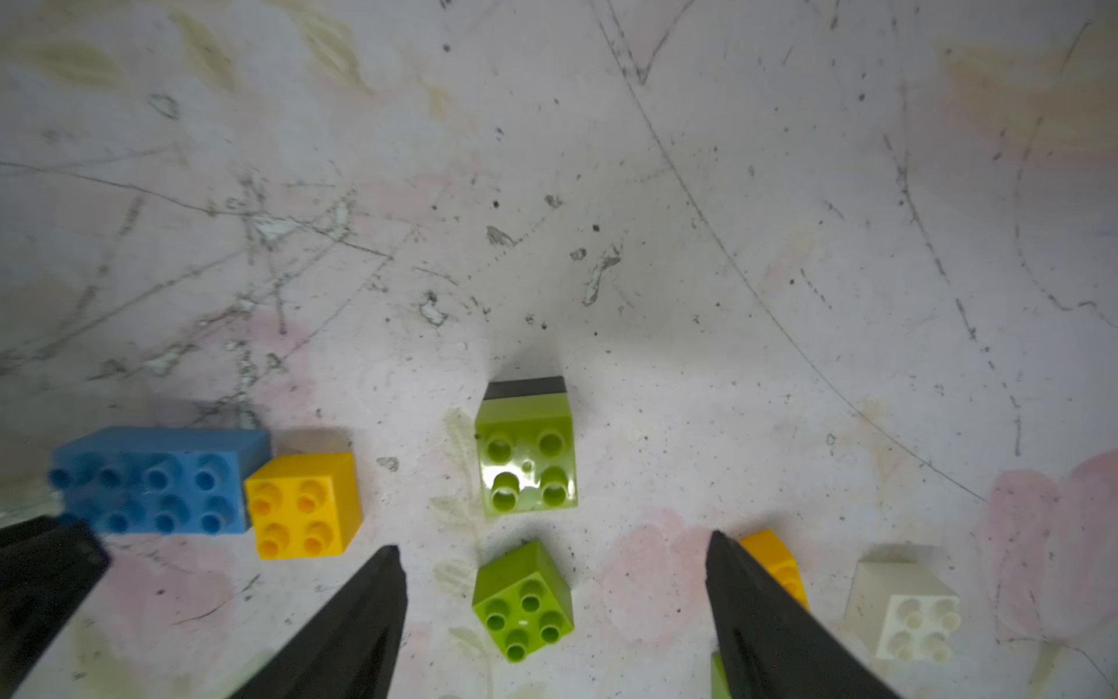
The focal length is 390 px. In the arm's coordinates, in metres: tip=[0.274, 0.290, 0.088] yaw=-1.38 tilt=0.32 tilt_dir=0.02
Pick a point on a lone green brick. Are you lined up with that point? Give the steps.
Lone green brick: at (524, 598)
Going straight down, the gripper lands at: (550, 499)
Offset right in the picture ≈ -0.009 m
Offset up in the picture ≈ -0.052 m
Picture right, in the arm's axes = (cos(yaw), sin(yaw)) = (cos(-1.38), sin(-1.38)) = (0.190, -0.982)
Picture up, in the arm's axes = (-sin(yaw), cos(yaw)) = (0.982, 0.190)
Move = offset right · picture right + offset up · picture up = -0.009 · (0.190, -0.982) + (-0.052) · (0.982, 0.190) = (-0.053, -0.001) m
Goal = tip + move = (0.274, 0.290) + (-0.053, -0.001) = (0.221, 0.289) m
Distance to move = √((-0.053)² + (-0.001)²) = 0.053 m
Lined up (within 0.02 m)? 0.053 ≥ 0.02, so no
